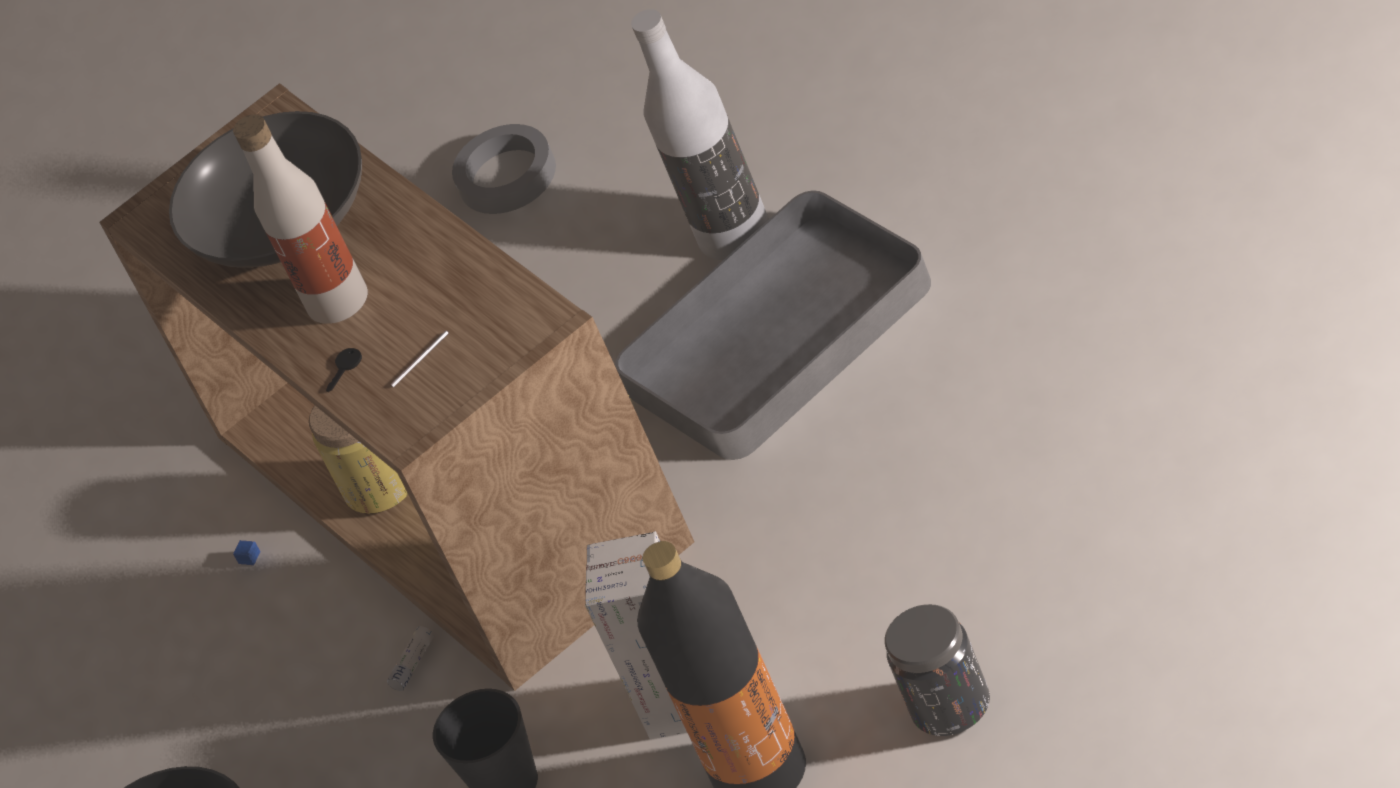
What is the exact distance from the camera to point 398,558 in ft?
14.888

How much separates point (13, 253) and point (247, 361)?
0.448m

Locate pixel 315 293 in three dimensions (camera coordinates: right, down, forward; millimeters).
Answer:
(-352, -92, 4301)

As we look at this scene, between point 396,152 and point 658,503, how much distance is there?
71.5 cm

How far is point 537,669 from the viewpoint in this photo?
4.406 metres

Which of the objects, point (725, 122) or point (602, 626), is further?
point (725, 122)

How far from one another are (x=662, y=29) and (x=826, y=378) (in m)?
0.372

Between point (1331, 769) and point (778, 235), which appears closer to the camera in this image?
point (1331, 769)

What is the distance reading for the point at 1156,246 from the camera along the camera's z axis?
4.542m

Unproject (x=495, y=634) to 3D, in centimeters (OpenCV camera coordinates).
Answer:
(-18.9, 22.3, 434.9)

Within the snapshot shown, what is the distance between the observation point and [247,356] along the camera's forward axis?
469.7cm

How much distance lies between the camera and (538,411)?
4.248m

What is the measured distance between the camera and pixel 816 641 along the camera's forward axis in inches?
170.59

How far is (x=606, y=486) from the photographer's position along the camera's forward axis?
4.349 meters

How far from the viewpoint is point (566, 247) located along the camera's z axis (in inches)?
188.30

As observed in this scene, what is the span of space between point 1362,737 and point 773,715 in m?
0.517
